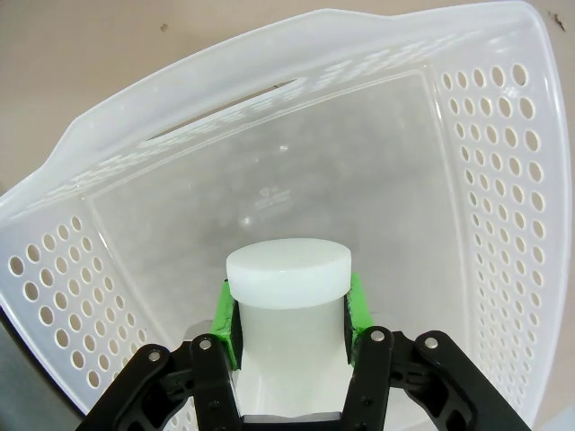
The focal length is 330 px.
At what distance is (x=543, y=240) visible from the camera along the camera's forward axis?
0.334 ft

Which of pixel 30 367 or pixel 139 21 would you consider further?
pixel 30 367

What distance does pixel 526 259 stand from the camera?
0.117m

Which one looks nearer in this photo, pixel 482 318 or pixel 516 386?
pixel 516 386

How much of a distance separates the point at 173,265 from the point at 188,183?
46 millimetres

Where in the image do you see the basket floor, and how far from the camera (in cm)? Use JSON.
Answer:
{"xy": [269, 197], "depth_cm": 15.7}

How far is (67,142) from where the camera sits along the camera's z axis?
0.235 feet

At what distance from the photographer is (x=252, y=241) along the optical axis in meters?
0.163

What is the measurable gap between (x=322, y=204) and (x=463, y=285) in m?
0.107

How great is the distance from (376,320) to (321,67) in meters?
0.151

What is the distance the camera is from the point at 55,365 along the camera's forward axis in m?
0.099

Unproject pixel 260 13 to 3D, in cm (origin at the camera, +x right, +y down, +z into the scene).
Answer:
(-1.3, -9.7, 12.7)

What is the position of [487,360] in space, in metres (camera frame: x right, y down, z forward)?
(0.137, 0.094, 0.180)

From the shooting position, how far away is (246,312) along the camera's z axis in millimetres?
125

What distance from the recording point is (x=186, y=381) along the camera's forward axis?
3.71 inches

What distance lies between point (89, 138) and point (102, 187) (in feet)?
0.284

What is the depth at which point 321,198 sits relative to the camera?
0.159 m
